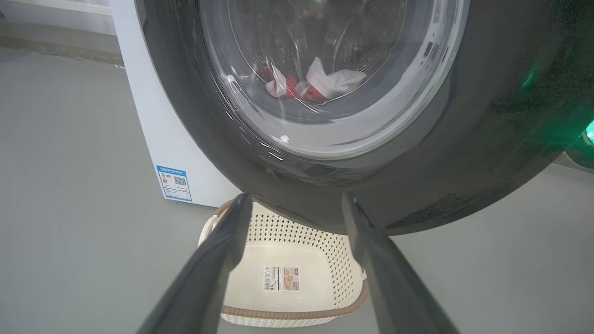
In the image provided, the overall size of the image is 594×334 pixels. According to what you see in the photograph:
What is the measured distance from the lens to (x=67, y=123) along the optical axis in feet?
2.52

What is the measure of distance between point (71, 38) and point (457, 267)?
1.63 m

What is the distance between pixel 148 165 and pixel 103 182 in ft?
0.40

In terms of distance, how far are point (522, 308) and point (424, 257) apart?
0.26m

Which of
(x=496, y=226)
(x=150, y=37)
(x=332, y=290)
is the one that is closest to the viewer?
(x=150, y=37)

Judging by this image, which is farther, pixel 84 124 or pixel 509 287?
pixel 84 124

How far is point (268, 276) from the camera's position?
0.51m

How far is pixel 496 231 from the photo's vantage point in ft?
2.31

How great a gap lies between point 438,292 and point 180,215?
2.175 feet

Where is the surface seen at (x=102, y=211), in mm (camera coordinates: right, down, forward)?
(-489, 123, 569)

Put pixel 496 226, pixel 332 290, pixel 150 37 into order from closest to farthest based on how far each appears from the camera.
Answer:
pixel 150 37, pixel 332 290, pixel 496 226

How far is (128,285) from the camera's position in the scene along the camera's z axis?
0.46 metres

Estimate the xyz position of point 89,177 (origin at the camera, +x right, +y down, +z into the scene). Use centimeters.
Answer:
(-58.6, 4.1, 63.7)

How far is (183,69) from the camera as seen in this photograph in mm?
329

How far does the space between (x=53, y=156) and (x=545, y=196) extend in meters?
1.79

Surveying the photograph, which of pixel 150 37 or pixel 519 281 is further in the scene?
pixel 519 281

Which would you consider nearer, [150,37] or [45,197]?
[150,37]

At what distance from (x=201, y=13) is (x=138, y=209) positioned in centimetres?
51.5

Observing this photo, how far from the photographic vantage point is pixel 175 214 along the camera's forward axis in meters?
0.60

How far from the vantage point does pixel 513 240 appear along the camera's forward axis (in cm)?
68.8

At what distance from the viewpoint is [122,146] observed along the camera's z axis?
74.4 centimetres

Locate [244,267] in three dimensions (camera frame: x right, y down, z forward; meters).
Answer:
(-0.113, 0.235, 0.514)

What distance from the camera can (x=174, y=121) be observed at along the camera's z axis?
431 mm
